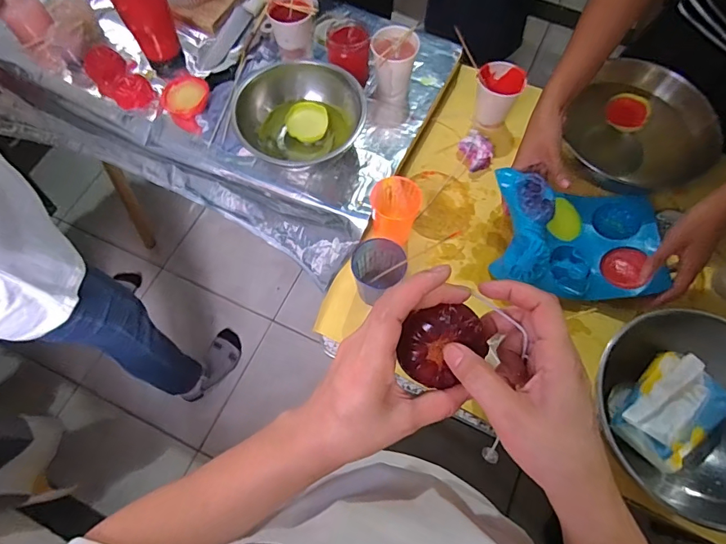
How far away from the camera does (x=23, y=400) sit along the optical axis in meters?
1.17

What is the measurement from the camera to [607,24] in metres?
0.56

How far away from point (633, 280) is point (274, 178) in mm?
543

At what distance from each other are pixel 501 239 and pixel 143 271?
1130mm

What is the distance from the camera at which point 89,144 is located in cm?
82.2

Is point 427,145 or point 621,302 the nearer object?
point 621,302

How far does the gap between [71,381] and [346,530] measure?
1.28 m

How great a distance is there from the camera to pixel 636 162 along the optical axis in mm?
718

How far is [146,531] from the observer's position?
0.962 feet

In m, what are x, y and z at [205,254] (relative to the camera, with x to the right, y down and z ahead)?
(-0.501, -0.054, 1.413)

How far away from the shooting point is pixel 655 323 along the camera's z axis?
2.192 feet

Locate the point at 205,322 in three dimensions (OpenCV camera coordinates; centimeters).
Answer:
(-47.4, 15.2, 134.3)

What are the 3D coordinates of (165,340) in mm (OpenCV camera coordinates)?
(-431, 151, 974)

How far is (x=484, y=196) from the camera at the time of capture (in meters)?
0.71

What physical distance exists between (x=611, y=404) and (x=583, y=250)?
0.21 metres

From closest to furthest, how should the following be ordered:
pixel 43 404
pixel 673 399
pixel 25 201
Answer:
pixel 673 399 → pixel 25 201 → pixel 43 404

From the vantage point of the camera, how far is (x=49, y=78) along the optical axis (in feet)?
2.44

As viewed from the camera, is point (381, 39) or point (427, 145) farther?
point (427, 145)

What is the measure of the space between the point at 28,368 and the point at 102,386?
0.18 m

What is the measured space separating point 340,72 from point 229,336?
90.2 cm

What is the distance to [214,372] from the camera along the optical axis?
1.25m

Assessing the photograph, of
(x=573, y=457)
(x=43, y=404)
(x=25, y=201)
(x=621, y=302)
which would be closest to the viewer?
(x=573, y=457)

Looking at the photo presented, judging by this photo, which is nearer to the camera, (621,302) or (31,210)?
(621,302)
